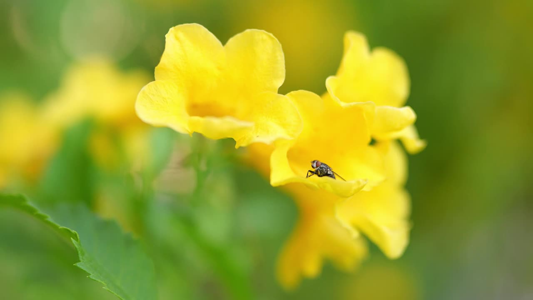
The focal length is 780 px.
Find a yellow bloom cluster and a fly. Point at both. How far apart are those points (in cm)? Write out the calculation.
Yellow bloom cluster: at (300, 135), depth: about 18.8 cm
Fly: at (322, 170), depth: about 18.6 cm
Offset across the image: about 1.0 cm
Depth offset = 18.8 - 18.6 = 0.2 cm
Straight-line distance = sqrt(offset across the image^2 + depth offset^2) = sqrt(1.0^2 + 0.2^2) = 1.0 cm
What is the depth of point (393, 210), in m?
0.212
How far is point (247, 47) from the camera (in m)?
0.184
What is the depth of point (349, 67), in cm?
19.7
